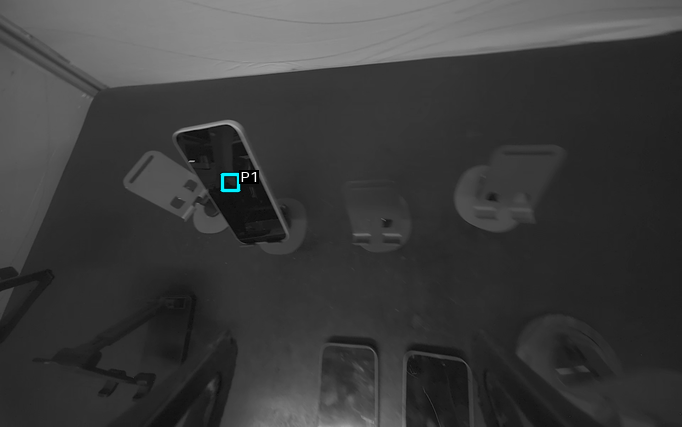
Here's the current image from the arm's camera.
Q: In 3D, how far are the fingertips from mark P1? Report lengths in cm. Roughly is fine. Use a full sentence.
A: Mark P1 sits 22 centimetres from the gripper's fingertips.
